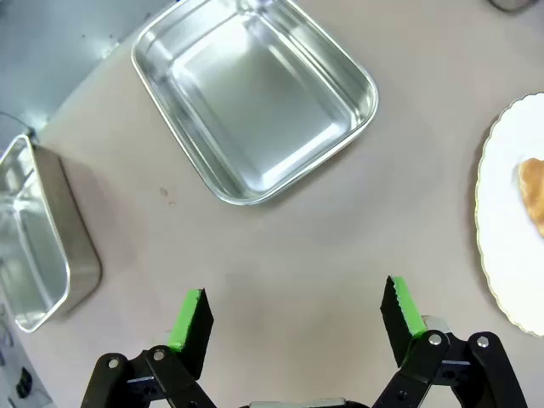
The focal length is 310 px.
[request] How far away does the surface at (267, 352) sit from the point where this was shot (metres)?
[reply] Around 0.234 m
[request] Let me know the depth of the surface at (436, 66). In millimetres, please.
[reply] Around 226 mm
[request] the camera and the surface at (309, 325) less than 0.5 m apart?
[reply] Yes
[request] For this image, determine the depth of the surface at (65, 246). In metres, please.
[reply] Around 0.221 m
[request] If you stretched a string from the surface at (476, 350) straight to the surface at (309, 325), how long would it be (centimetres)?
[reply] Around 16.1 cm
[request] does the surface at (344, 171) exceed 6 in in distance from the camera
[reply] Yes
